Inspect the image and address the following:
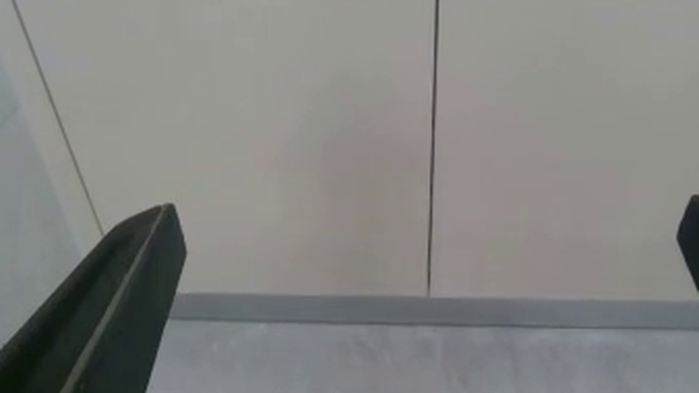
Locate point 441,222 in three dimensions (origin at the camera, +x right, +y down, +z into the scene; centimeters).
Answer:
(11.0, 3.1, 80.3)

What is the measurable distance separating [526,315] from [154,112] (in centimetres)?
58.1

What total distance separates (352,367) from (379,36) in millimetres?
477

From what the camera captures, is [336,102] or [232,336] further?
[232,336]

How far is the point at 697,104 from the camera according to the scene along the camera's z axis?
682 mm

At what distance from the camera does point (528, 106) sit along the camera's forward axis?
2.289 feet

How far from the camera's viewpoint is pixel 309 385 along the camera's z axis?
0.911 metres

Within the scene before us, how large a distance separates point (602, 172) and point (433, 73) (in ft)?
0.753

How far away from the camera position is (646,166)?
734 mm

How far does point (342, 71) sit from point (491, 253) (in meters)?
0.304

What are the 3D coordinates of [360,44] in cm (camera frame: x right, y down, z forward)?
(1.2, -14.7, 66.8)

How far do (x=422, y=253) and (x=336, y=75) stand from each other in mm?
263

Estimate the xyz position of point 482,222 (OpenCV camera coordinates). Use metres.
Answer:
(0.159, 0.031, 0.799)

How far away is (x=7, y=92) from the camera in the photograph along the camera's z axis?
70.9 cm

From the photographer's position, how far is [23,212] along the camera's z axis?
0.731 metres

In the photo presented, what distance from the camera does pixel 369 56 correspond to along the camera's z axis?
0.675 metres

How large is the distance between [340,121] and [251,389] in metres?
0.411

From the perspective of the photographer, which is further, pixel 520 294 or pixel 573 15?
pixel 520 294

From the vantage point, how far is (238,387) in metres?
0.914

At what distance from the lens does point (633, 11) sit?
2.056ft
